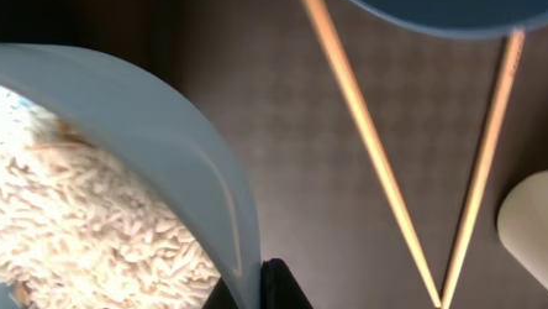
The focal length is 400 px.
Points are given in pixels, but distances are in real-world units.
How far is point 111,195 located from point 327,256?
6.07 inches

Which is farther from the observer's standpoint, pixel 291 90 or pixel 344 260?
pixel 344 260

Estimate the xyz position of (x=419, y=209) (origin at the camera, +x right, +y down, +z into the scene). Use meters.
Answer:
(0.086, 0.032, 0.244)

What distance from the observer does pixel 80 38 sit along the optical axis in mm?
175

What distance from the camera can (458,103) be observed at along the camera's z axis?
0.743 feet

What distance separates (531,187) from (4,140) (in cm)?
26.3

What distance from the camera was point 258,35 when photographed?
0.19 m

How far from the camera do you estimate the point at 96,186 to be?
0.383 feet

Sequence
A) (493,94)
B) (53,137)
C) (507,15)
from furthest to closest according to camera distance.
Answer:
(493,94) > (507,15) > (53,137)

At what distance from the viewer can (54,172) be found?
0.373ft

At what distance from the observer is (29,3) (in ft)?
0.55

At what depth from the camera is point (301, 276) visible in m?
0.24

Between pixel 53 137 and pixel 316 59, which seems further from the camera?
pixel 316 59

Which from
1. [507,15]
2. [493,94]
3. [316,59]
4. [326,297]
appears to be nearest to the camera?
[507,15]

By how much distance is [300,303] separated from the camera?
7.1 centimetres

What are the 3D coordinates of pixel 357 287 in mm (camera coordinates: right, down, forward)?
(51, 81, 253)

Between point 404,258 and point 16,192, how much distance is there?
21.5 centimetres

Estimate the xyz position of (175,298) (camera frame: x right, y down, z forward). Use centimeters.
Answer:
(-3.0, 4.4, 12.3)

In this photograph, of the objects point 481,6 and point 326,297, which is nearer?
point 481,6

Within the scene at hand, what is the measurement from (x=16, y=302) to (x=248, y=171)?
0.389 ft

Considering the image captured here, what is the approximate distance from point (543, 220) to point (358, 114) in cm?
11.4

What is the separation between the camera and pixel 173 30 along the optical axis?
0.18m

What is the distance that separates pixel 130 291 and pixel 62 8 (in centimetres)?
12.7
